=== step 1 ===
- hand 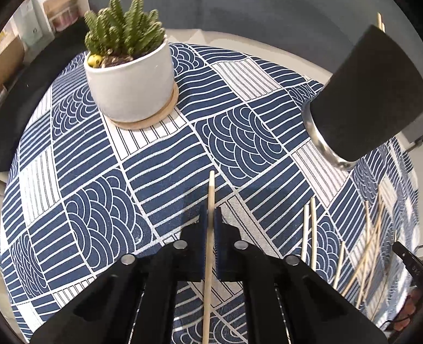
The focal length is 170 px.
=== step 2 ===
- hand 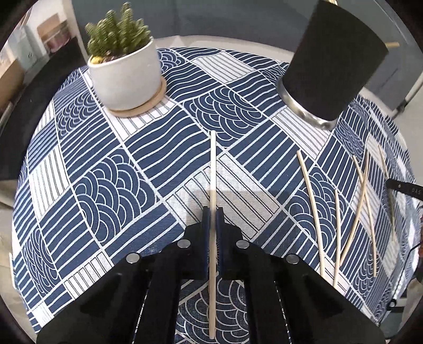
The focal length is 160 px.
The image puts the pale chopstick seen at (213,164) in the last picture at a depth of 14.7 cm.
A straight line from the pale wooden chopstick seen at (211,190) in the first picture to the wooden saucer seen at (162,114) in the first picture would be 8.5 cm long.
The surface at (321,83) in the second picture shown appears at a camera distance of 13.8 cm.
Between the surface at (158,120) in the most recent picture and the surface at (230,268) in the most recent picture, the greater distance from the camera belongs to the surface at (158,120) in the most recent picture.
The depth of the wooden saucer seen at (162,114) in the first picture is 14.9 cm.
